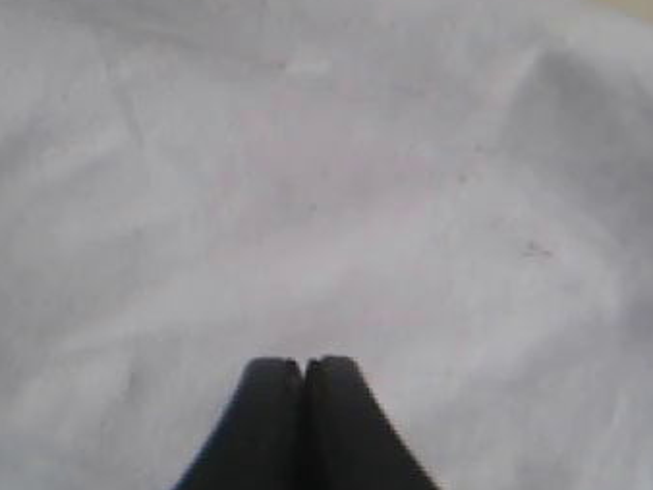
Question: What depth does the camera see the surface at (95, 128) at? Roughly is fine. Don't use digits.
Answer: Sixteen centimetres

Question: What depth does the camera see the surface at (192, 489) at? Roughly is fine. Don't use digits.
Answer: Nine centimetres

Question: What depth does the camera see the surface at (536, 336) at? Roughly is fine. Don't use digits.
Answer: Eighteen centimetres

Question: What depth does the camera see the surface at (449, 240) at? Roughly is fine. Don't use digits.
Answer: Seventeen centimetres

